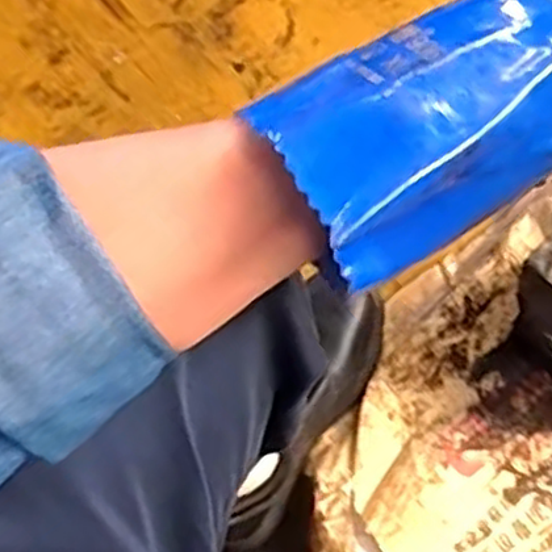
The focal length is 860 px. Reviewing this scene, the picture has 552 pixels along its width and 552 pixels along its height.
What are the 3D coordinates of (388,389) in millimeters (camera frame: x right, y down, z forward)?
(100, 102, 760)

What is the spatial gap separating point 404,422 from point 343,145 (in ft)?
1.70

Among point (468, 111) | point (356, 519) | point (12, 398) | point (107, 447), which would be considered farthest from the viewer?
point (356, 519)

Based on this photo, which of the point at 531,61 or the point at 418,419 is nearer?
the point at 531,61

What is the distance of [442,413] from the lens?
2.446ft

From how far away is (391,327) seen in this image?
77.9 centimetres

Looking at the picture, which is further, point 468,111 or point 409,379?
point 409,379

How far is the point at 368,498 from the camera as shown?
0.71 metres

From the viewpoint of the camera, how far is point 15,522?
373 millimetres

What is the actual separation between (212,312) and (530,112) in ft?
0.43

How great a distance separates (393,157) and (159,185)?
3.31 inches

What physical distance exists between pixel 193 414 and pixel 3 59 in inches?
26.63

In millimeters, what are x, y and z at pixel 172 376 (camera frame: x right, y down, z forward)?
(-41, 41, 363)

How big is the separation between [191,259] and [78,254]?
0.04 meters

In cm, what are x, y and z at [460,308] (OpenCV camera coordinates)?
(16.6, 2.9, 76.2)

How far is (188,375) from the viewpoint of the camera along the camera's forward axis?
36.7 cm

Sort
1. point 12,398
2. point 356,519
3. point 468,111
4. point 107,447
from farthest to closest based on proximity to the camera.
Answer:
point 356,519 → point 107,447 → point 12,398 → point 468,111

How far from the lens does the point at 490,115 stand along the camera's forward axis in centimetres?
27.0

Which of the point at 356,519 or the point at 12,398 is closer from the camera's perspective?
the point at 12,398

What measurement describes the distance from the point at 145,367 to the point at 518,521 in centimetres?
48.2

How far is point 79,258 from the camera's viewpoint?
0.29m

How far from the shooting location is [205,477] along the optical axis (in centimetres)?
40.3

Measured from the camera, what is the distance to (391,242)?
30.0 cm
